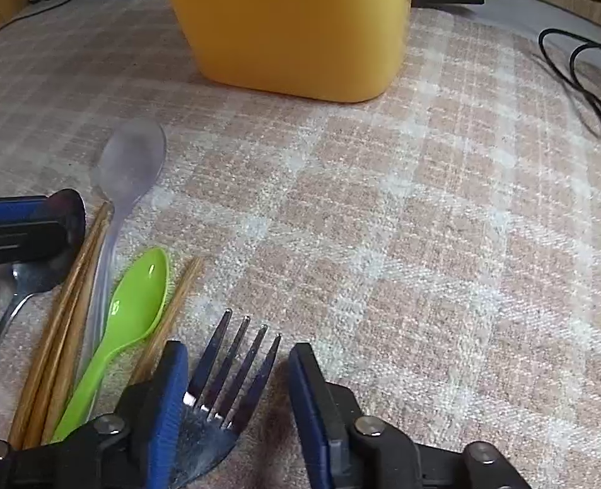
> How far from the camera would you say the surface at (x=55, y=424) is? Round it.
4 inches.
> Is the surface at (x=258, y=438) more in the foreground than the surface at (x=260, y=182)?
Yes.
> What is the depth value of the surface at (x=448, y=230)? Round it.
6 inches.
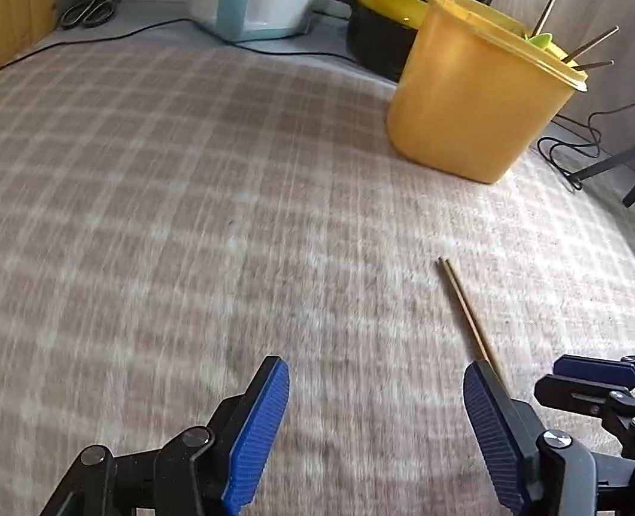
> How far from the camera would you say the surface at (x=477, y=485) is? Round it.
6 inches.
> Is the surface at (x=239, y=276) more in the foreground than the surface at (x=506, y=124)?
Yes.
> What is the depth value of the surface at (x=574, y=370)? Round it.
7 inches.
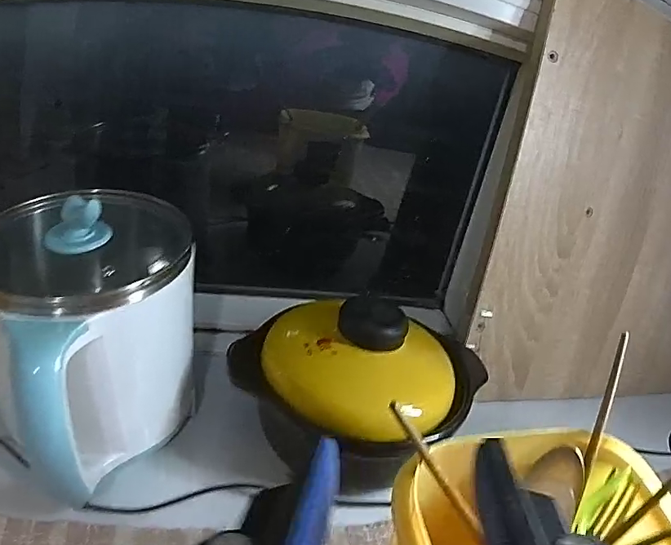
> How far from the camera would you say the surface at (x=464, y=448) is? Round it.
9 inches.
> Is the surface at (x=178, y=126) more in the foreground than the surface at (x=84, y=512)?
No.
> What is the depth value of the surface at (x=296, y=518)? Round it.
3 inches.
